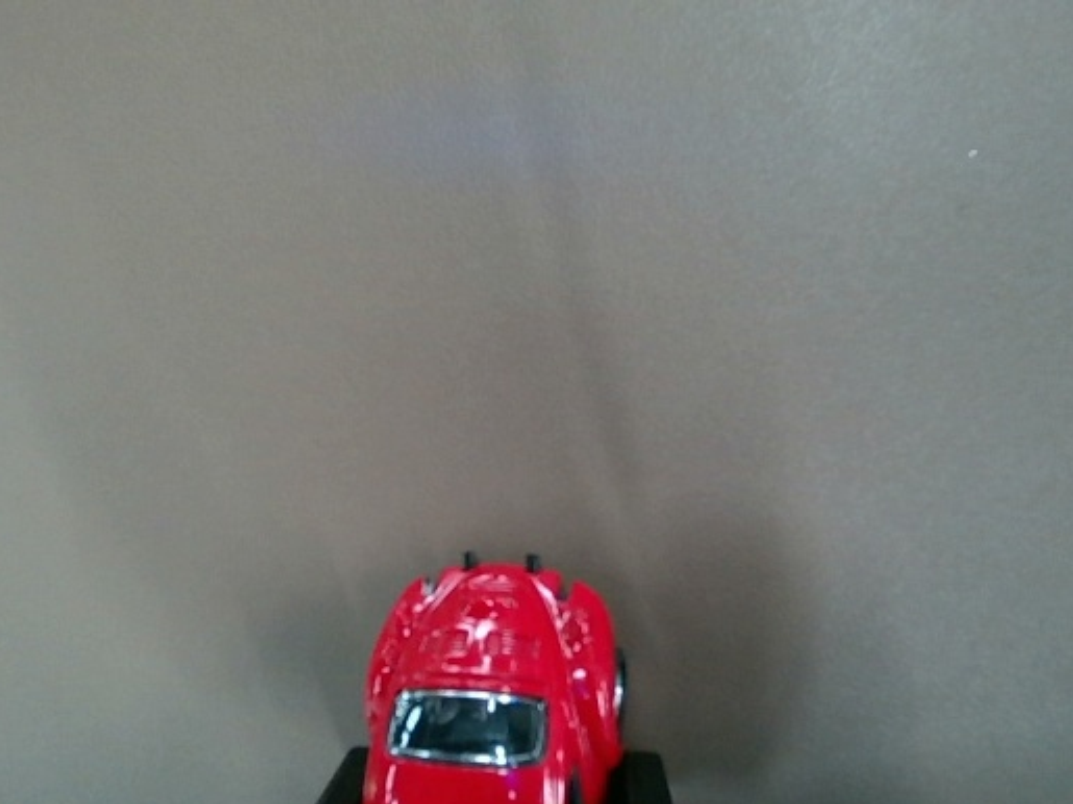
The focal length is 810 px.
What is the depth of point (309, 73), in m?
0.144
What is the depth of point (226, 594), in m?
0.163
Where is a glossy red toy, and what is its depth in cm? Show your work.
Pixel: (494, 682)
Edge pixels: (367, 773), (605, 784)
Size in the image = √((605 − 367)² + (784 − 773)²) = 238 px
True size ≈ 3.8 cm
Distance from the camera = focal length × true size / size in the image = 810 × 3.8 / 238 = 12.9 cm
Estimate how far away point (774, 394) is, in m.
0.137
